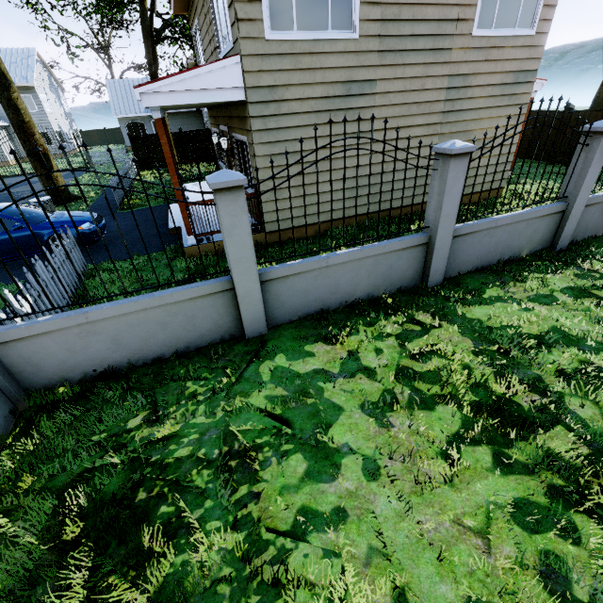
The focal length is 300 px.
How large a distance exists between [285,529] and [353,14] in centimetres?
856

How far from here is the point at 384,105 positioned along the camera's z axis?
23.5ft

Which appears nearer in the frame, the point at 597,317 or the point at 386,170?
the point at 597,317

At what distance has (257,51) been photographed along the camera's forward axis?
19.0 feet

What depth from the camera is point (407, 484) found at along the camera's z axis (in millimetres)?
2758

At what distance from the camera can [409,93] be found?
721 cm

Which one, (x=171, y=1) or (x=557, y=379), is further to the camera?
(x=171, y=1)

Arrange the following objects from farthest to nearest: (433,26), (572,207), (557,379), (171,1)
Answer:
(171,1) → (433,26) → (572,207) → (557,379)

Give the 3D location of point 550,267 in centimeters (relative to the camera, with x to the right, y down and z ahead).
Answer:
(489, -67, 591)

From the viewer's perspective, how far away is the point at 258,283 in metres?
4.27

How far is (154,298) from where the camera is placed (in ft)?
13.0

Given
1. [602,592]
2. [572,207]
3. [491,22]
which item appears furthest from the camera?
[491,22]

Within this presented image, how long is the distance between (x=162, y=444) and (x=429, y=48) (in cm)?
927

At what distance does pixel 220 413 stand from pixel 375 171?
7.01m

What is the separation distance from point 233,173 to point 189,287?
1.60m

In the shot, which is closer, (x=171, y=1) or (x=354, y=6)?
(x=354, y=6)

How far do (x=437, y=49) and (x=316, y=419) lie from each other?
8513 millimetres

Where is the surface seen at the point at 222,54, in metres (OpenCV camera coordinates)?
(-1.86, -5.83, 7.11)

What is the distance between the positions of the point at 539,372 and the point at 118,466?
4.96m

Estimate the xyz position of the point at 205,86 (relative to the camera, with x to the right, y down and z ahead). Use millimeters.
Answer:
(-1837, -4137, 5793)

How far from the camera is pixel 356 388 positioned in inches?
146

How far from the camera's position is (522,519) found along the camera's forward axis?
2.48 metres

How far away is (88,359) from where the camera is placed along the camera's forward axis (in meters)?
4.07
